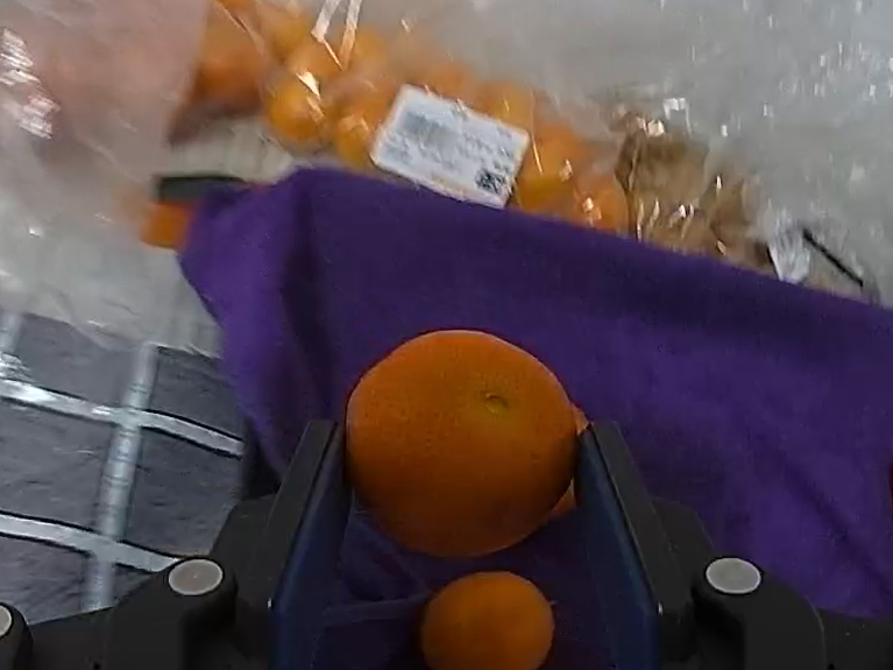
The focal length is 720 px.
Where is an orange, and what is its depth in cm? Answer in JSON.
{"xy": [456, 425], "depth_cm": 11.0}
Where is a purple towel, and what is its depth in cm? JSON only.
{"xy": [766, 404], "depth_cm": 28.0}
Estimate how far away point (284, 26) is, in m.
0.296
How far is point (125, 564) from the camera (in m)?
0.154
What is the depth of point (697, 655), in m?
0.068
